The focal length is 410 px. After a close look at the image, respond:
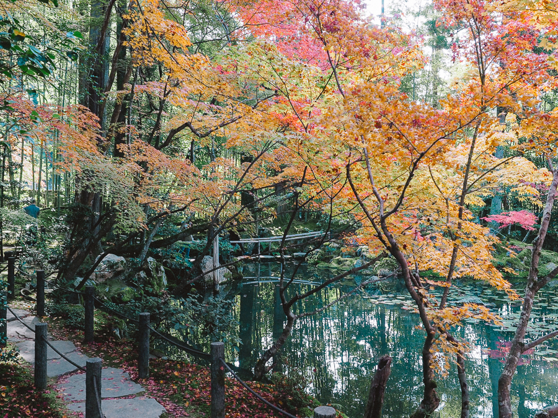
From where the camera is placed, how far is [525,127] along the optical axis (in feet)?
13.8

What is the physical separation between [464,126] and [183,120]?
5.17 meters

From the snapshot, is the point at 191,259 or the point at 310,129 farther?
the point at 191,259

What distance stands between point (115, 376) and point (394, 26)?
539 centimetres

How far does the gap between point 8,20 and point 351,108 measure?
9.33 feet

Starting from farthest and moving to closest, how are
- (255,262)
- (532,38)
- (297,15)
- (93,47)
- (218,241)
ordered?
(255,262)
(218,241)
(93,47)
(297,15)
(532,38)

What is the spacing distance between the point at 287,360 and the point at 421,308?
384 centimetres

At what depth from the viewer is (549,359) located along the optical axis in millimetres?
7692

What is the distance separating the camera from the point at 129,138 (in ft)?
27.5

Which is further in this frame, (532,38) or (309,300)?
(309,300)

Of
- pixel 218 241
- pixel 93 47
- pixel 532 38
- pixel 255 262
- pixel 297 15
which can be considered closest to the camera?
pixel 532 38

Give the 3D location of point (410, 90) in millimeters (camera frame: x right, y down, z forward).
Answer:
(6430, -5815, 19930)

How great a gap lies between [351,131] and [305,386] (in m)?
4.48

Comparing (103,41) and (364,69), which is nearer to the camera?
(364,69)

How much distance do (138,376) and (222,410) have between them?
1647 mm

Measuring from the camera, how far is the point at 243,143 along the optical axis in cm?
578

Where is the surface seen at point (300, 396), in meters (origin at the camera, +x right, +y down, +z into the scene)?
(0.26, 2.33, 5.04)

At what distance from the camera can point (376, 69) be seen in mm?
4907

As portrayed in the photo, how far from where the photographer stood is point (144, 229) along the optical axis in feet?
27.1

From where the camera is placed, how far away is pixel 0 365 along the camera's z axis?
456 cm

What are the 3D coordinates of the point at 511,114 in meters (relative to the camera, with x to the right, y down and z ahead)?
(2.91, -1.18, 5.13)

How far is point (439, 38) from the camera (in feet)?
64.3

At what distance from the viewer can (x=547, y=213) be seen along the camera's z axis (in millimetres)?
4682
